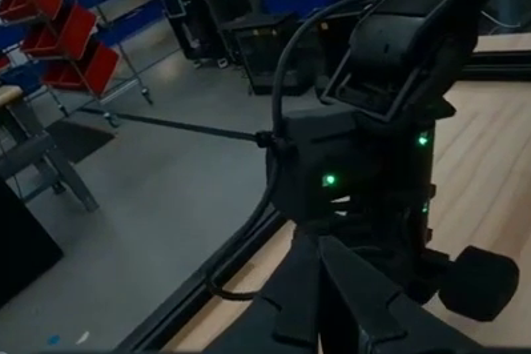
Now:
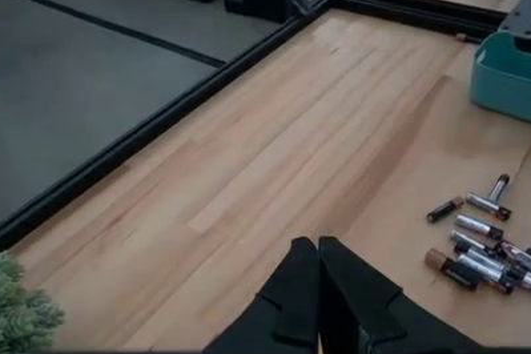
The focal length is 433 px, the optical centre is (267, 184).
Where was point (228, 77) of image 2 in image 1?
hidden
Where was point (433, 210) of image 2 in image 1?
out of view
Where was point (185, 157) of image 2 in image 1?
hidden
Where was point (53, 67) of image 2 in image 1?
[172, 177]
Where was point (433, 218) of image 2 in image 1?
out of view
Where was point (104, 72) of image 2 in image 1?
[215, 174]
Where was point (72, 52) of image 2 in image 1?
[187, 161]
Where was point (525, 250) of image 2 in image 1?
out of view
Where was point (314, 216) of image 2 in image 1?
hidden
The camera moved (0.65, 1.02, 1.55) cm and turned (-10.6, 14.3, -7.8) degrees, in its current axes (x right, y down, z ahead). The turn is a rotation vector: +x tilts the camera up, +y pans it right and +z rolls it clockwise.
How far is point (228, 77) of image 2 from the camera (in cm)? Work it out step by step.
In image 1: hidden, so can't triangulate
Estimated depth ~ 62.3 cm
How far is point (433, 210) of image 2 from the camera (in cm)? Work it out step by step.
In image 1: out of view, so can't triangulate
Estimated depth ~ 43.4 cm
